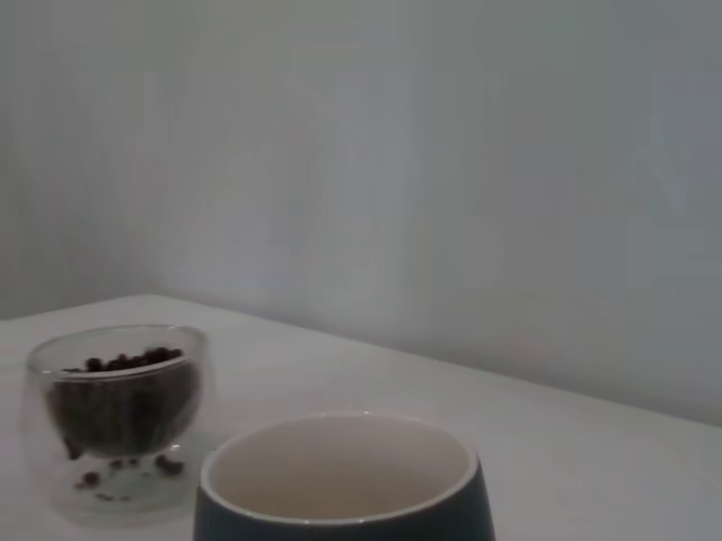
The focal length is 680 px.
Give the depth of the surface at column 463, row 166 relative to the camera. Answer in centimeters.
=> Somewhere near 51.6 cm.
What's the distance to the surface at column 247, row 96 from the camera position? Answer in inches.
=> 24.4 in, roughly.
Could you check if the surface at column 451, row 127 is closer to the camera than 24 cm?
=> No
